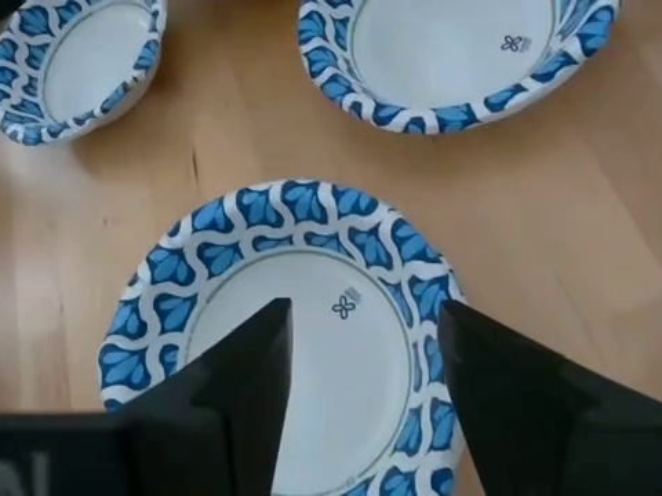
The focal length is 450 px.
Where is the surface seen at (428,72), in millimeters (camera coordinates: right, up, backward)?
(64, 116, -296)

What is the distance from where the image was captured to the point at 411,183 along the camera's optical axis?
0.923ft

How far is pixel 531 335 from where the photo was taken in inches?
9.38

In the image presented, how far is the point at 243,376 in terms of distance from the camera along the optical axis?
70 millimetres

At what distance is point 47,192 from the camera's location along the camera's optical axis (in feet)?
1.263

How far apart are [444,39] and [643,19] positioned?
11.3cm

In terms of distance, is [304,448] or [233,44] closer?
[304,448]

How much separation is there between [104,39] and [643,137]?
435 millimetres

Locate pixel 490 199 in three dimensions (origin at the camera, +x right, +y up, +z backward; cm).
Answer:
(9.3, 2.9, -26.3)

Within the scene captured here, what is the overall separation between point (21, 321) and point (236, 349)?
366 mm

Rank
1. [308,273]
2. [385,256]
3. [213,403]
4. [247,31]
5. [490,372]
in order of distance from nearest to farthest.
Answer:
[213,403] → [490,372] → [385,256] → [308,273] → [247,31]

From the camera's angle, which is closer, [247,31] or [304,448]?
[304,448]

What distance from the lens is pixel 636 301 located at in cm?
22.7

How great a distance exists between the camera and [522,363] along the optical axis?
0.241 feet

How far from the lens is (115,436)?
35 millimetres

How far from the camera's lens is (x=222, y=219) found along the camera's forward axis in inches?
9.83

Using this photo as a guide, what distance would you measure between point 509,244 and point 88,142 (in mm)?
349
